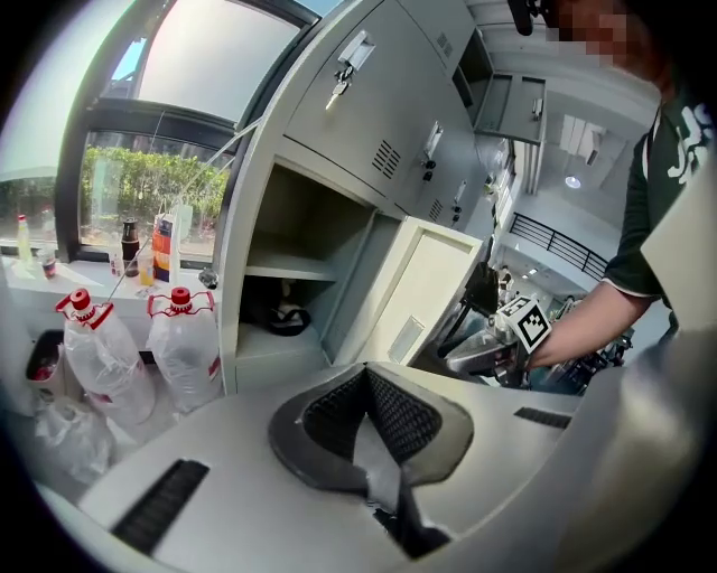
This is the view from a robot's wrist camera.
Looking at this photo, would you say the point at (251, 227) is nearer to the camera than the point at (342, 344)? Write 1 for yes and 0 for no.
Answer: 1
What depth does the camera see the point at (418, 291) at? Answer in millimeters. A rough figure will do.
Answer: 299
Which one's further back, the point at (262, 262) or the point at (295, 185)?
Answer: point at (295, 185)
